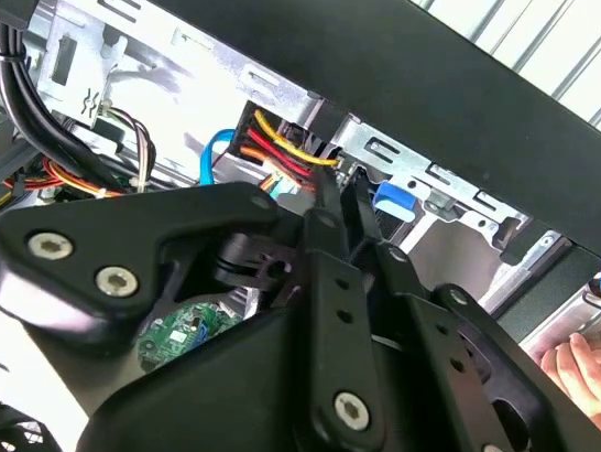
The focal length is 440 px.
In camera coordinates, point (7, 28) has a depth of 6.0 in.
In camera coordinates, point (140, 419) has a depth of 2.2 in.
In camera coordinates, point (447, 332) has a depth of 3.8 in.
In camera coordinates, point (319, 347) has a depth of 2.9 in.
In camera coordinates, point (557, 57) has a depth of 11.7 in.
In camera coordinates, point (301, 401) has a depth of 2.6 in.
